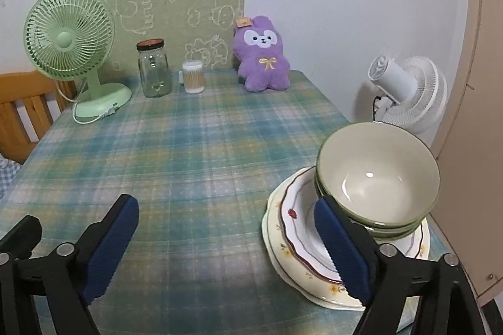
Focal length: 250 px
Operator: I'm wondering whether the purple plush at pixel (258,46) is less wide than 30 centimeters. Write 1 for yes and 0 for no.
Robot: 1
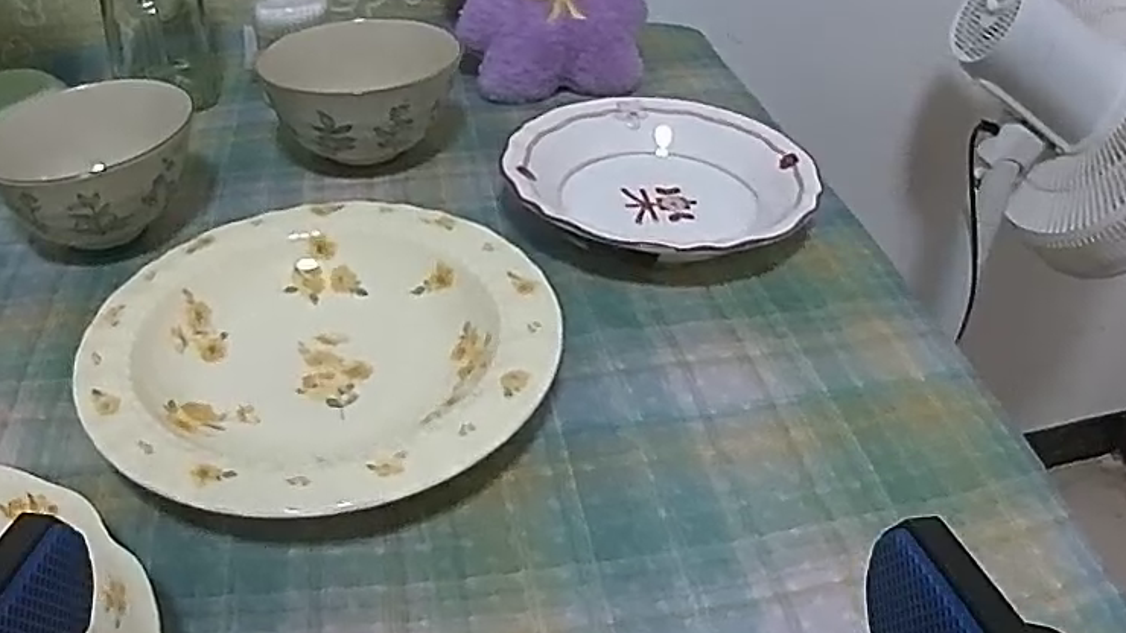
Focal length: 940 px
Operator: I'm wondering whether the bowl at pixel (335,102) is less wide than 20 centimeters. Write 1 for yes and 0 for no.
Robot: 1
